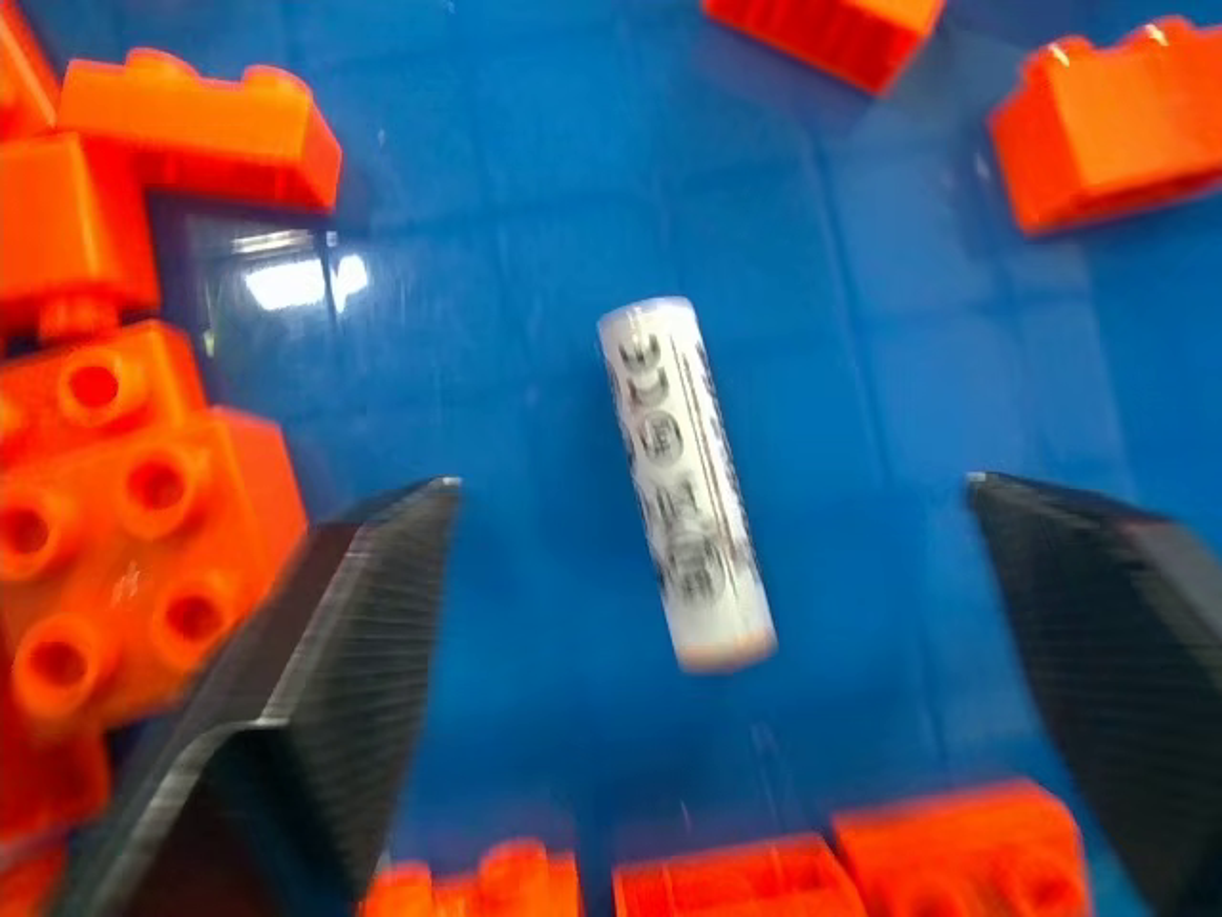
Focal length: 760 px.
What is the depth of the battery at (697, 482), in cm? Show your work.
Real size ≈ 1.5 cm
Edges: (637, 497), (734, 473)
Apparent size = √((734 - 637)² + (497 - 473)²) = 100 px
Depth = focal length × real size / apparent size = 760 × 1.5 / 100 = 11.4 cm
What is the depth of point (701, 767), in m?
0.120
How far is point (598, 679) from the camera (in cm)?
12.1
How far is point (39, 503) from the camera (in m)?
0.095
